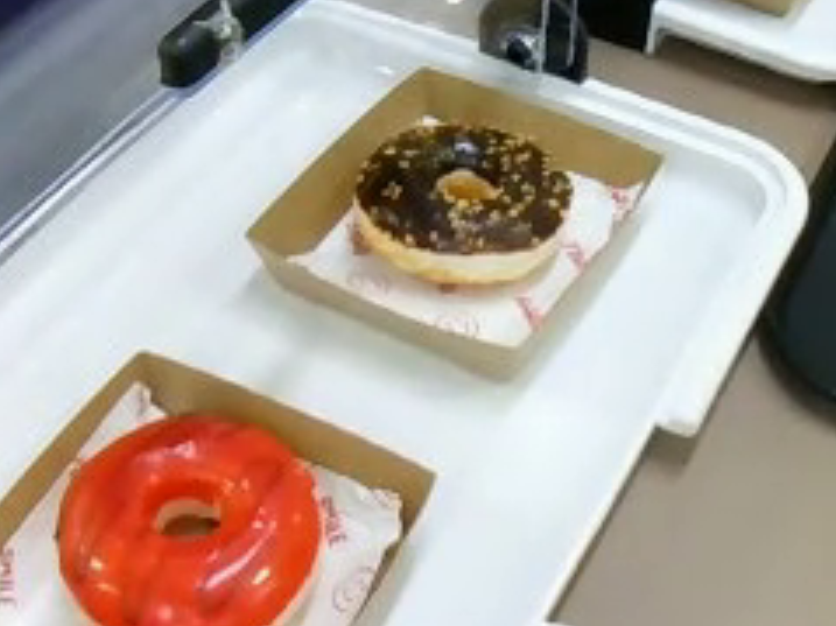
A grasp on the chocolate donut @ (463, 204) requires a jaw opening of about 9 centimetres.
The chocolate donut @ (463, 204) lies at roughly 53 centimetres from the camera.
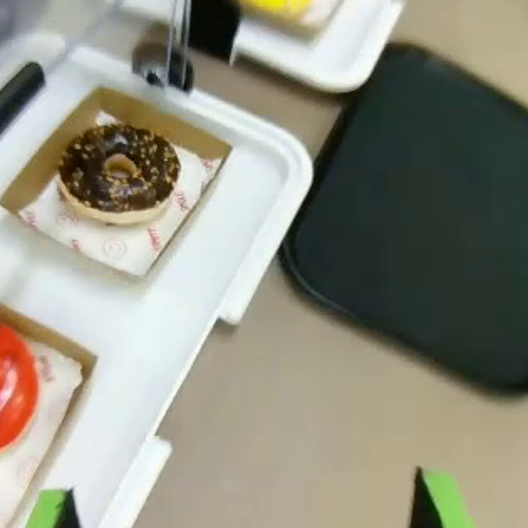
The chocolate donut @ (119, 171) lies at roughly 45 centimetres from the camera.
